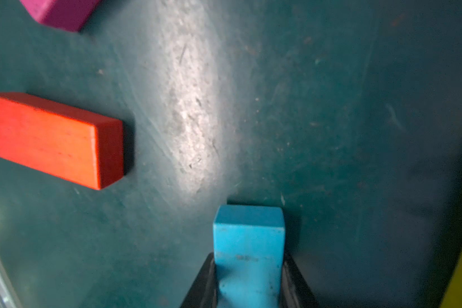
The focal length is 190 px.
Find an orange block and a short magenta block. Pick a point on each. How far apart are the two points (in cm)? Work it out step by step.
Orange block: pixel (56, 138), depth ~ 8.5 cm
Short magenta block: pixel (63, 14), depth ~ 7.2 cm
Gap across the image ~ 4.6 cm
Depth gap = 8.5 - 7.2 = 1.3 cm
Total distance = sqrt(gap across the image**2 + depth gap**2) = sqrt(4.6**2 + 1.3**2) = 4.8 cm
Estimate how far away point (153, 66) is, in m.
0.082
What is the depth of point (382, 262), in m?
0.089
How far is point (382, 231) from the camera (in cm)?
8.4
